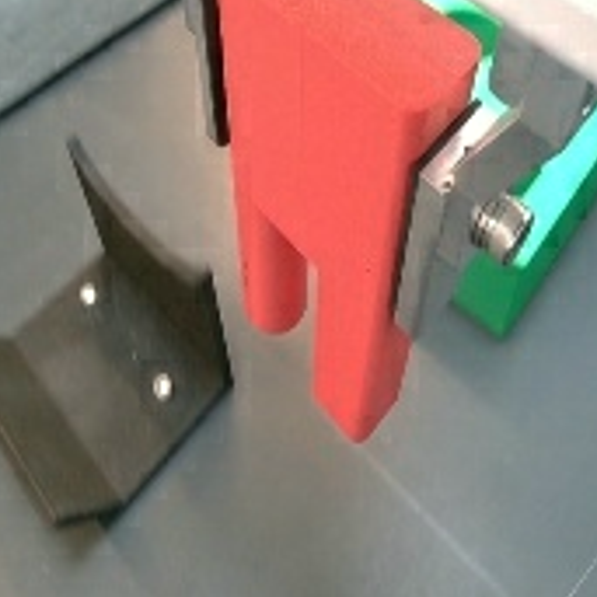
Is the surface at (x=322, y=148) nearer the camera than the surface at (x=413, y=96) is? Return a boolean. False
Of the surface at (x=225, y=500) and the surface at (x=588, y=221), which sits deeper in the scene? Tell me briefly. That would be the surface at (x=588, y=221).
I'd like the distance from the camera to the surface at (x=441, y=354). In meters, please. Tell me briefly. It's 0.315 metres away.
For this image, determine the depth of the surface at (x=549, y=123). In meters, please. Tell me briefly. Estimated at 0.087 metres.
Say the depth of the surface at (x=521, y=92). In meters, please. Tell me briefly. The depth is 0.089 metres.
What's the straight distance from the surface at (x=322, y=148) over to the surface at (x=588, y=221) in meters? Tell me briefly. Approximately 0.304 metres.
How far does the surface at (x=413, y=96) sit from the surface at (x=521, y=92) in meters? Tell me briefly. Just about 0.018 metres.
